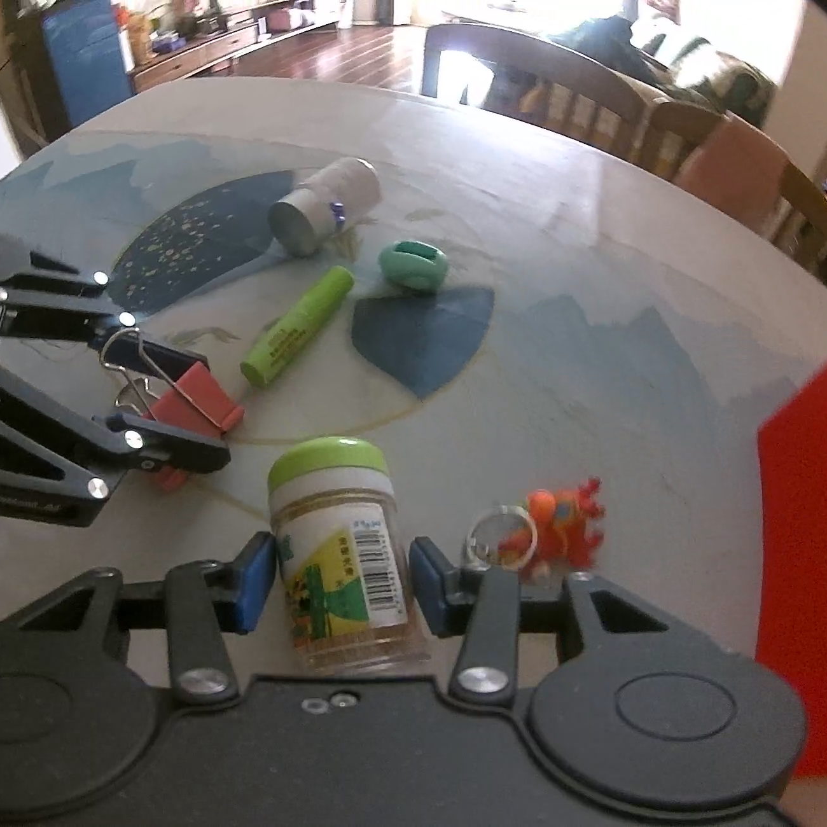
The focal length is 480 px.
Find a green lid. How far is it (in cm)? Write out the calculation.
Pixel: (328, 451)
Edge pixels: (270, 469), (380, 451)
Apparent size = √((380 - 270)² + (469 - 451)²) = 111 px
Real size ≈ 3.4 cm
Depth = focal length · real size / apparent size = 480 · 3.4 / 111 = 14.7 cm
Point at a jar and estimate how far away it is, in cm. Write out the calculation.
Pixel: (342, 555)
Edge pixels: (280, 567), (402, 543)
Apparent size = √((402 - 280)² + (567 - 543)²) = 124 px
Real size ≈ 3.5 cm
Depth = focal length · real size / apparent size = 480 · 3.5 / 124 = 13.5 cm
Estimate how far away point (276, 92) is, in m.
0.427
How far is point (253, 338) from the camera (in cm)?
23.9
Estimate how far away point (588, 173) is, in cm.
34.4
